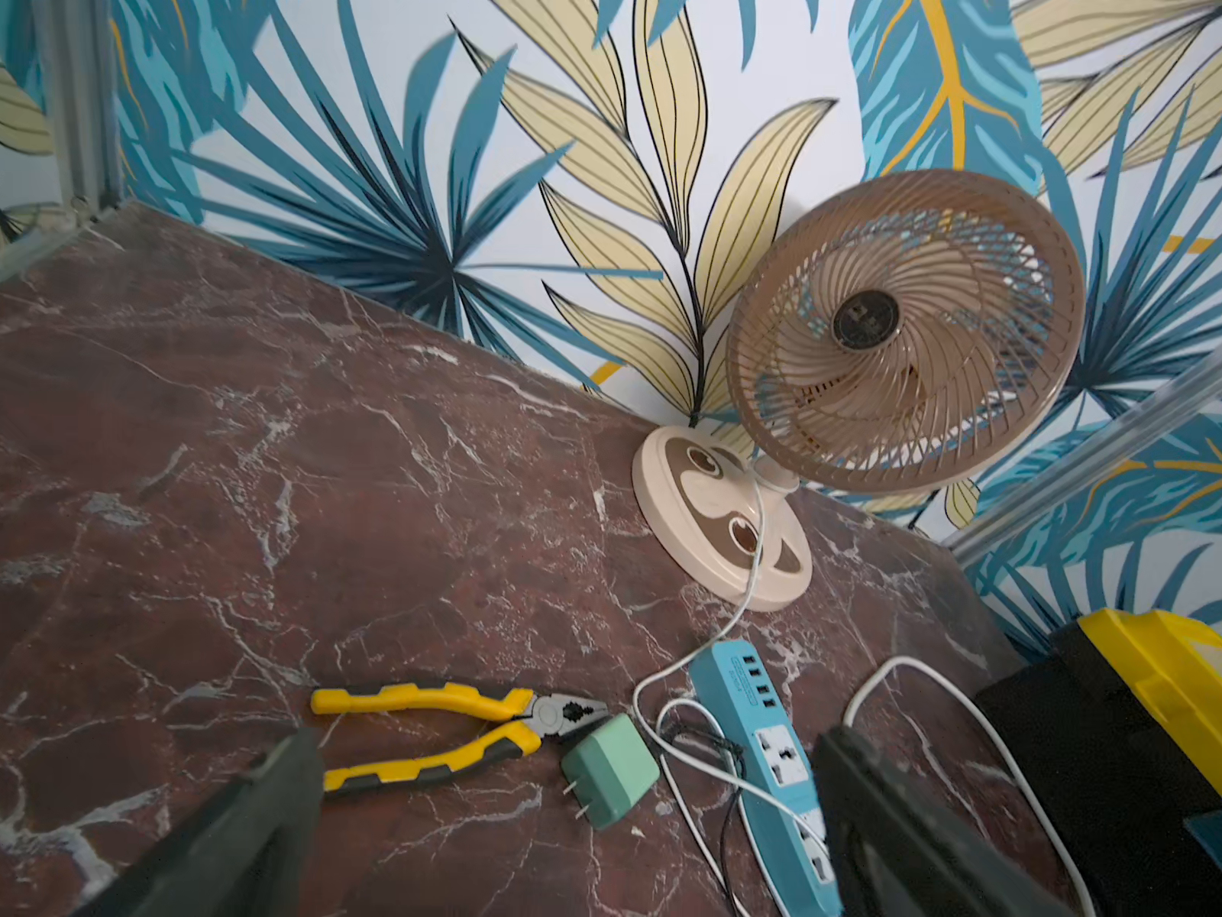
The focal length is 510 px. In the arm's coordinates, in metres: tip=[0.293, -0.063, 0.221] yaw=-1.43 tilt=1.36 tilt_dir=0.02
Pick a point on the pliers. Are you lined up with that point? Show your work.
Pliers: at (479, 750)
Where the gripper would land if lowered straight down: below the picture
Offset right in the picture ≈ 0.053 m
Offset up in the picture ≈ 0.074 m
Picture right, in the arm's axes = (cos(yaw), sin(yaw)) = (cos(-1.43), sin(-1.43)) = (0.140, -0.990)
Picture up, in the arm's axes = (-sin(yaw), cos(yaw)) = (0.990, 0.140)
Move = offset right × picture right + offset up × picture up = 0.053 × (0.140, -0.990) + 0.074 × (0.990, 0.140) = (0.081, -0.042) m
Target = tip + move = (0.293, -0.063) + (0.081, -0.042) = (0.374, -0.105) m
Distance to move = √(0.081² + (-0.042)²) = 0.091 m
Lined up (within 0.02 m)? 0.091 ≥ 0.02, so no
